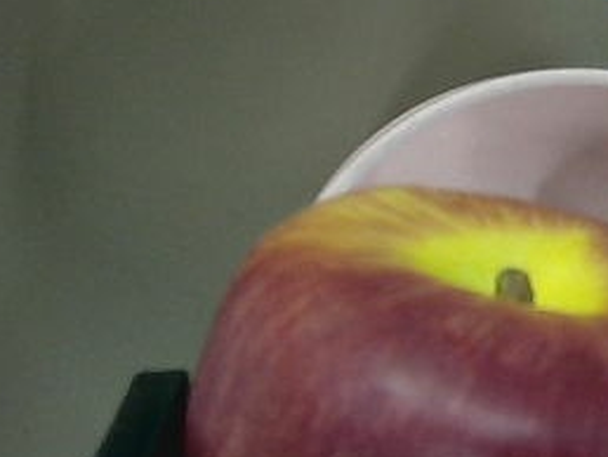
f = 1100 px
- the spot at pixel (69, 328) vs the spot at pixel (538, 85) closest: spot at pixel (538, 85)
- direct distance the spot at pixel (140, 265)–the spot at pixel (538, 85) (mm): 108
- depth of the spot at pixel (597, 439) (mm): 104
